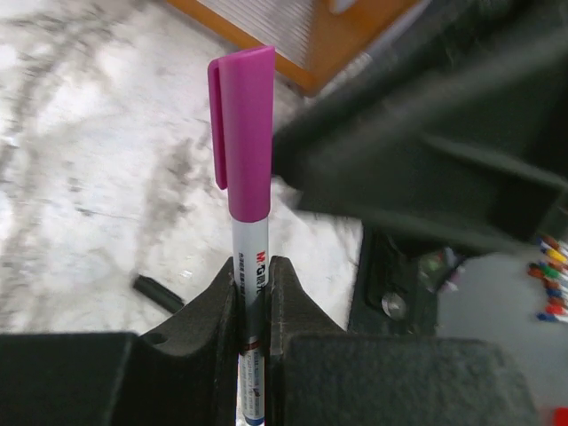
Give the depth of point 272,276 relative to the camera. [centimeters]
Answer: About 11.9 cm
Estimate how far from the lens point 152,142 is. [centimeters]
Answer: About 31.1 cm
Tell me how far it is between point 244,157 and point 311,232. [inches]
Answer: About 11.6 in
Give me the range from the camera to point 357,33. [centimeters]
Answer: About 37.5 cm
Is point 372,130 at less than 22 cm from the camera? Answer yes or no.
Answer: Yes
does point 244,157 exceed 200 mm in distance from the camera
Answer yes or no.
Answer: No
